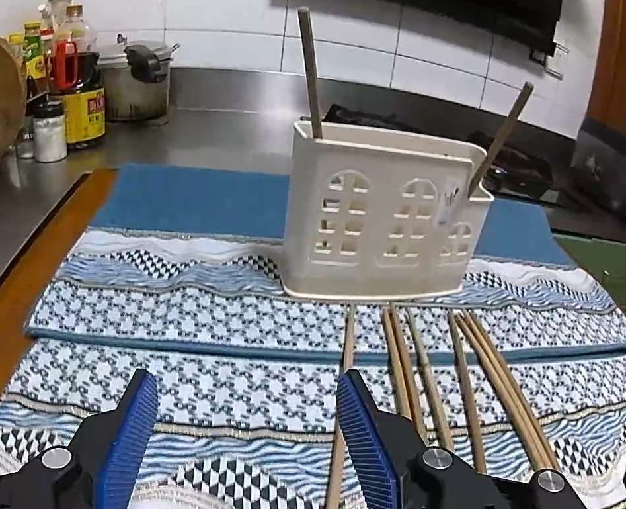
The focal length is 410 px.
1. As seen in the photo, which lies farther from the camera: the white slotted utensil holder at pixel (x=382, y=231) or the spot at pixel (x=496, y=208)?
spot at pixel (x=496, y=208)
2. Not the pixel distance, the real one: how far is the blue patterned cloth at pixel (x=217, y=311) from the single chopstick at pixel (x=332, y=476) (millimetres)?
166
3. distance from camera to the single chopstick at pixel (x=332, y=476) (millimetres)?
218
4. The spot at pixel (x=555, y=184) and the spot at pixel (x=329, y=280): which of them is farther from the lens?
spot at pixel (x=555, y=184)
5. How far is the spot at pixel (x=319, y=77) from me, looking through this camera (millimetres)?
1087
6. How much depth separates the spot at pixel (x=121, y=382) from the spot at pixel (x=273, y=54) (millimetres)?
787
